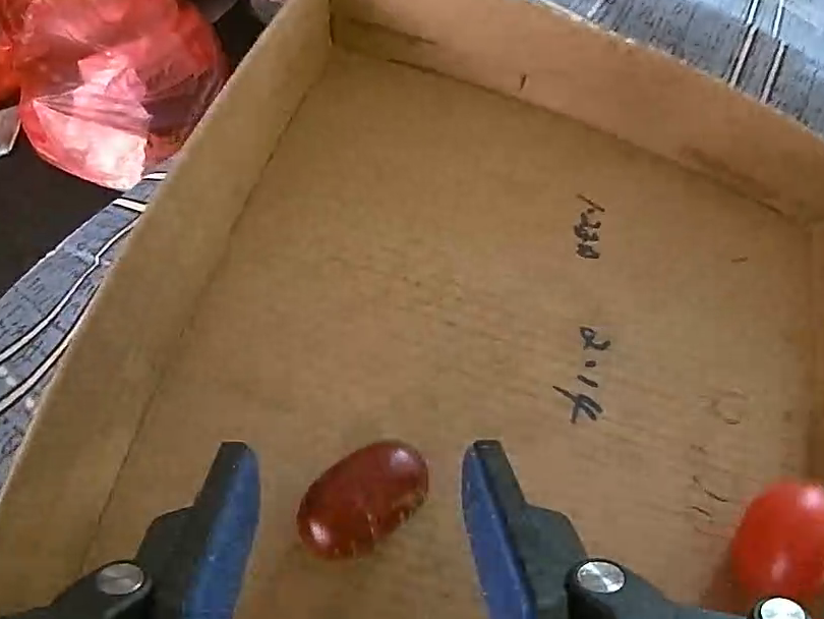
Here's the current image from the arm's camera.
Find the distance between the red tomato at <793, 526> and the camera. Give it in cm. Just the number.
12.4

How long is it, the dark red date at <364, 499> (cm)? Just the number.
3.1

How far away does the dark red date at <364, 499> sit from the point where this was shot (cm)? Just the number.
12.6

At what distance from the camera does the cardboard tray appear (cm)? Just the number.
16.8

